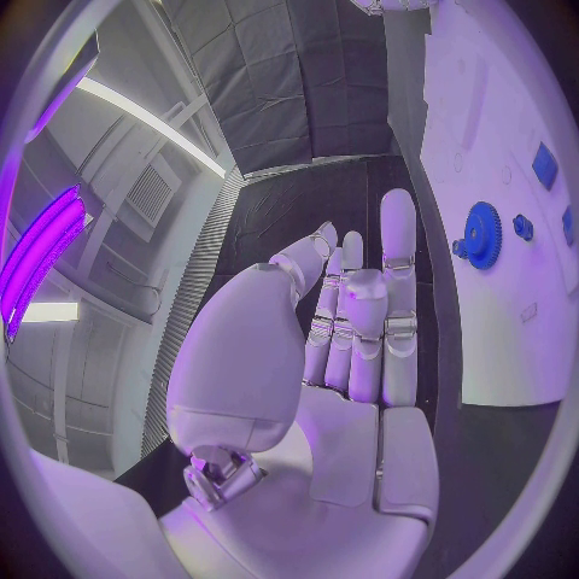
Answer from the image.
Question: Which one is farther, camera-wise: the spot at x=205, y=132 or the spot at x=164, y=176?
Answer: spot at x=205, y=132

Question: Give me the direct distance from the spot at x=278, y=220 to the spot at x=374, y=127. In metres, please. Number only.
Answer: 0.795

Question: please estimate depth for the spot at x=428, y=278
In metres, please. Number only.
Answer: 0.622

